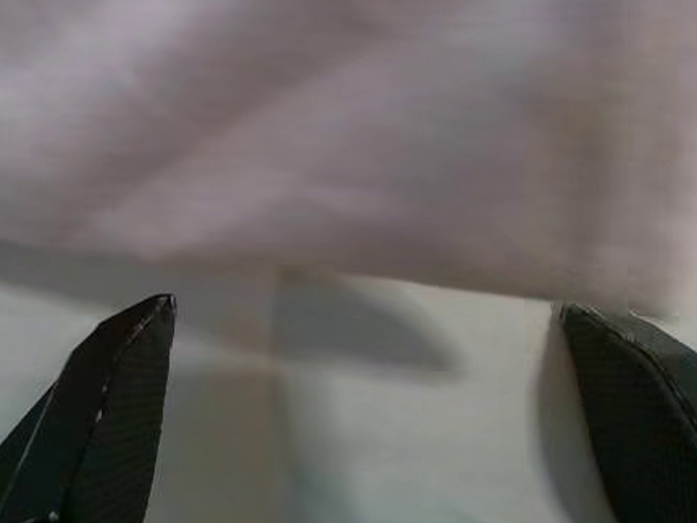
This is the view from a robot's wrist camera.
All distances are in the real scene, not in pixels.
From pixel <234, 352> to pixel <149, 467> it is 2.8 centimetres.
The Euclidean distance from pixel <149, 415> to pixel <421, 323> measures 4.7 centimetres.
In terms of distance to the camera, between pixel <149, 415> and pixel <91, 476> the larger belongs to pixel <149, 415>.
